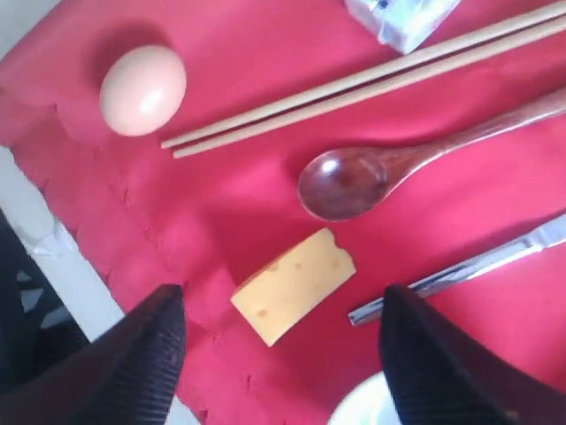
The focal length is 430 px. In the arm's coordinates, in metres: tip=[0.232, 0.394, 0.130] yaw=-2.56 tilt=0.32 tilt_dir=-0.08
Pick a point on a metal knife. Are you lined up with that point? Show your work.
Metal knife: pixel (549, 235)
Spot straight below the gripper: (339, 220)
Offset right in the image ≈ 0.108 m
Offset up in the image ≈ -0.001 m
Image right, in the arm's axes = (cos(yaw), sin(yaw)) = (cos(-2.56), sin(-2.56)) = (-0.836, -0.549)
Image up, in the arm's axes = (-sin(yaw), cos(yaw)) = (0.549, -0.836)
Move = offset right * image right + offset up * image up = 0.108 * (-0.836, -0.549) + (-0.001) * (0.549, -0.836) = (-0.091, -0.058) m
New position = tip + move = (0.232, 0.394) + (-0.091, -0.058) = (0.141, 0.336) m
Length of the move = sqrt((-0.091)^2 + (-0.058)^2) = 0.108 m
Lined up (within 0.02 m)? 0.108 >= 0.02, so no
